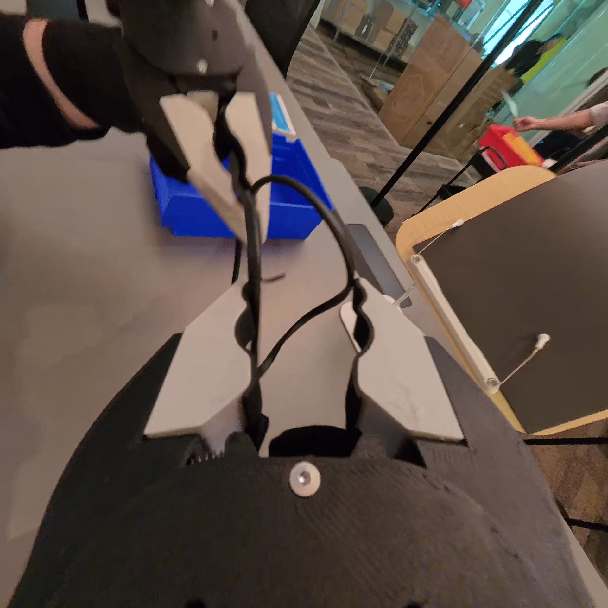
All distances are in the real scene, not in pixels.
* **pixel x=595, y=505 to pixel x=306, y=369 straight line:** 2385 mm
* **pixel x=529, y=113 observed depth:** 3012 mm
* **pixel x=306, y=369 depth (from camera):** 421 mm
